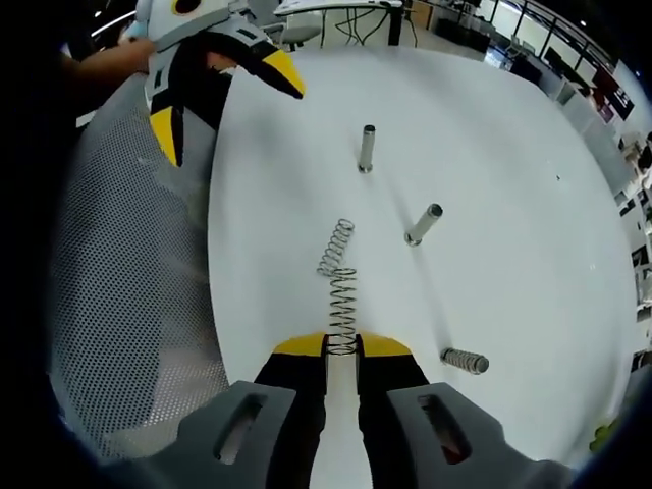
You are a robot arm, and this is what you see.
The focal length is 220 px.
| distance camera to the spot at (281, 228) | 208 mm |
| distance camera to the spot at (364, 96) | 287 mm |
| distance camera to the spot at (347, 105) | 277 mm |
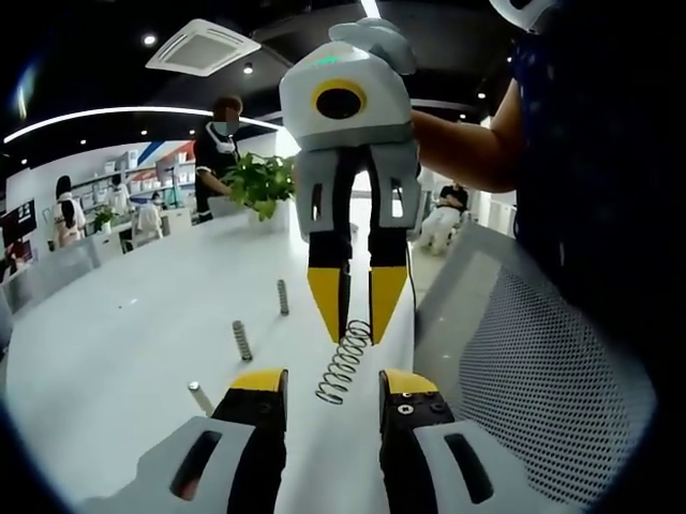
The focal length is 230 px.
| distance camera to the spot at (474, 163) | 238 mm |
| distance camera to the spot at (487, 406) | 129 mm |
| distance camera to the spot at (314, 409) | 195 mm |
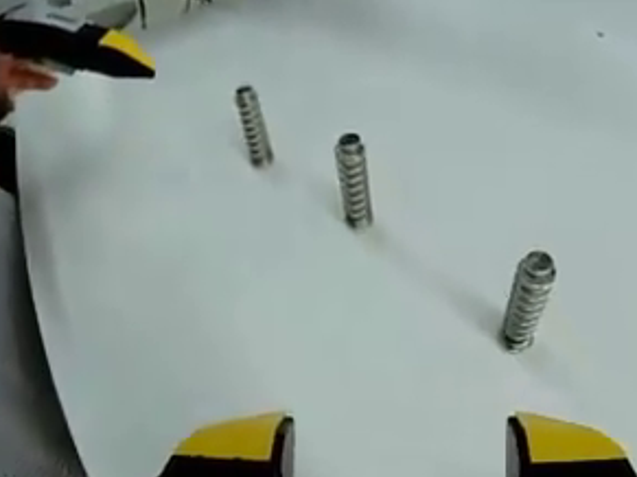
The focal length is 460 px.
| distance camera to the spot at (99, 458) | 191 mm |
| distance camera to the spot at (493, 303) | 219 mm |
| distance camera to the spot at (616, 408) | 166 mm |
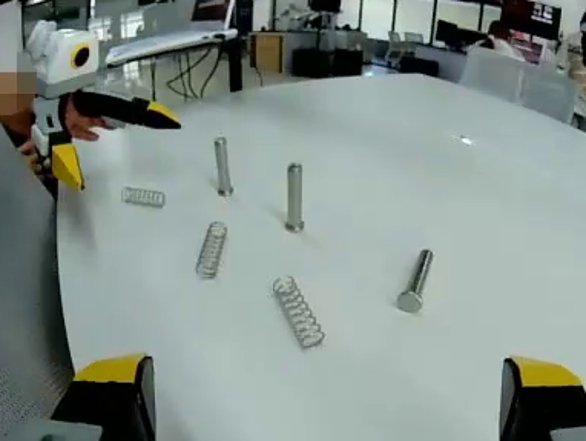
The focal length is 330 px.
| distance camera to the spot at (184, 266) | 239 mm |
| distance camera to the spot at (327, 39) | 4749 mm |
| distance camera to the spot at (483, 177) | 367 mm |
